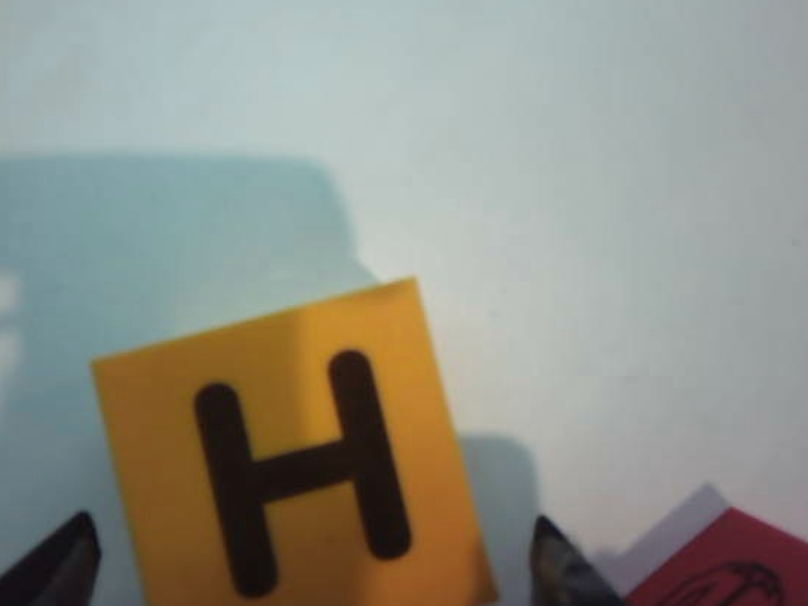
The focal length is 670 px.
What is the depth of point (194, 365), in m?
0.099
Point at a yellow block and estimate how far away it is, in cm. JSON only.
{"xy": [320, 525], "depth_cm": 9.9}
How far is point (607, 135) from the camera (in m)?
0.158
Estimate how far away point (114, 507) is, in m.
0.146
